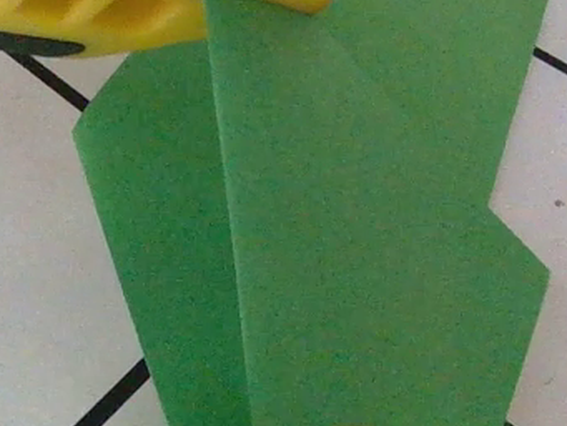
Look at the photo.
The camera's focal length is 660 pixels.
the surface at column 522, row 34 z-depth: 7 in
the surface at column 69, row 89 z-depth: 6 in
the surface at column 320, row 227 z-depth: 4 in
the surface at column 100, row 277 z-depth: 5 in
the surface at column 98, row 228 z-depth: 6 in
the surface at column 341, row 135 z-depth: 4 in
